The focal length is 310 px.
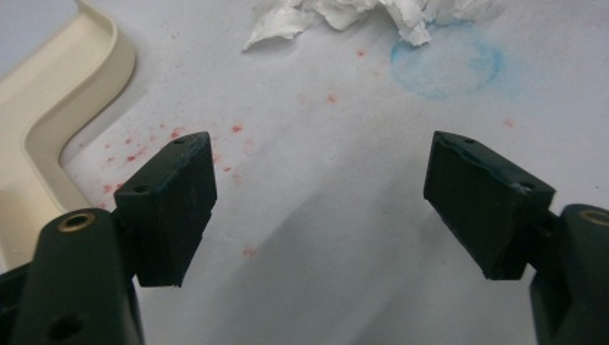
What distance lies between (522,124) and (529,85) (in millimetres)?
19

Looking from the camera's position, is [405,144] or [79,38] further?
[79,38]

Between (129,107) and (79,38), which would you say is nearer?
(129,107)

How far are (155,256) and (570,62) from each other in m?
0.164

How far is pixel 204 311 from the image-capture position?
0.366 feet

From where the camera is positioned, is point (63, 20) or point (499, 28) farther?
point (63, 20)

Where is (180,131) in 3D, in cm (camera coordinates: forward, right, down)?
(15.3, -6.1, -2.0)

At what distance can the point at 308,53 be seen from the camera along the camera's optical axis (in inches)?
6.17

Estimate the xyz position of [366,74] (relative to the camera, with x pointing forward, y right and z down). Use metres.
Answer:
(0.143, 0.029, -0.045)

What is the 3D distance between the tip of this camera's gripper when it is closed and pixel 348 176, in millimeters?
21

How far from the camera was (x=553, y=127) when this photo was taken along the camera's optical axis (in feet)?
0.373

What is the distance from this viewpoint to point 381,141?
0.414ft

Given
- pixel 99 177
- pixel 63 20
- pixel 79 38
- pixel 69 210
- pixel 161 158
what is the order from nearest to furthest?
pixel 161 158 → pixel 69 210 → pixel 99 177 → pixel 79 38 → pixel 63 20

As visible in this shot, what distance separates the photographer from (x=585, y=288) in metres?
0.053

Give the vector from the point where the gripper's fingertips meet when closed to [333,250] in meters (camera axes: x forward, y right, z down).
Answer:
(0.004, 0.006, 0.032)

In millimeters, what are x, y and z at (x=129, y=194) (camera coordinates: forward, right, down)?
(71, -40, 5)

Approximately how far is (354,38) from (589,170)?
4.32 inches

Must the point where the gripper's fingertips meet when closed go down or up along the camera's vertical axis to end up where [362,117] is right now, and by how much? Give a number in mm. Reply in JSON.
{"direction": "up", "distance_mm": 19}

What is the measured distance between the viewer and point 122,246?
0.069 meters

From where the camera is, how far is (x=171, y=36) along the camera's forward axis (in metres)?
0.189

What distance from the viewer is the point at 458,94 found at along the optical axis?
12.8cm

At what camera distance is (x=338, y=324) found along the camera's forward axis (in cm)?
10.1

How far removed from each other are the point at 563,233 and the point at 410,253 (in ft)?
0.156

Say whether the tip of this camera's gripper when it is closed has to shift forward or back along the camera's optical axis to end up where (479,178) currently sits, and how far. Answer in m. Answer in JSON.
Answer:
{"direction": "back", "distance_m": 0.031}

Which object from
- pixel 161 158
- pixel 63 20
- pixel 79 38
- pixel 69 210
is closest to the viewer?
pixel 161 158

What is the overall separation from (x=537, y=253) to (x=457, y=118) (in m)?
0.067

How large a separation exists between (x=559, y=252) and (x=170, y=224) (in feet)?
0.284
